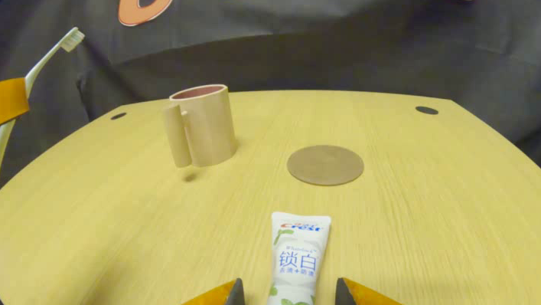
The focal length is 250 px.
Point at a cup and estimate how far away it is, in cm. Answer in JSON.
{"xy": [204, 124], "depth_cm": 26.8}
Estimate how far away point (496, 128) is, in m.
0.529
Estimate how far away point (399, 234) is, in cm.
19.1
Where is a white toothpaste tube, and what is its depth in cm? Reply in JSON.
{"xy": [292, 293], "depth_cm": 13.4}
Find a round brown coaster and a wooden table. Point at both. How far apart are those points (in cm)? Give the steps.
Round brown coaster: at (325, 165), depth ≈ 29.0 cm
Wooden table: at (452, 216), depth ≈ 20.2 cm
Gap in the image plane ≈ 13.3 cm
Depth gap = 29.0 − 20.2 = 8.8 cm
Distance = √(gap in the image plane² + depth gap²) = √(13.3² + 8.8²) = 15.9 cm
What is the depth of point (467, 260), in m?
0.157
